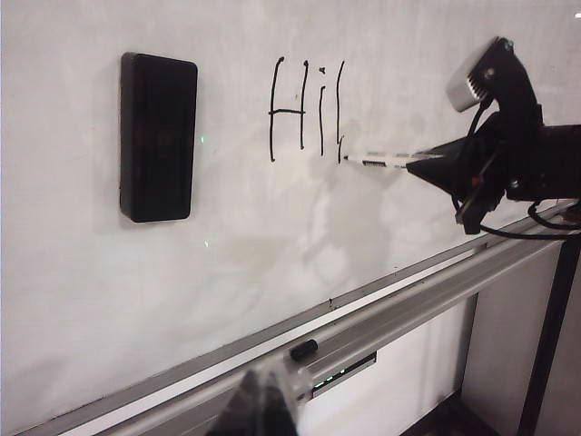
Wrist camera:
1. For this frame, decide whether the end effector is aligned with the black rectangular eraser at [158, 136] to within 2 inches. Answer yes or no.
no
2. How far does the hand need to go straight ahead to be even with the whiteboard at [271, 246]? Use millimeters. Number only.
316
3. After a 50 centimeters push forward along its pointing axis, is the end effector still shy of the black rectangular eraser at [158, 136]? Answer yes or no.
no
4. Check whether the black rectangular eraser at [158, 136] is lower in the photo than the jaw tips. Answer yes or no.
no
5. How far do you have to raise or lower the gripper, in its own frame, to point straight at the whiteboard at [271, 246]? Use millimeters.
down 166
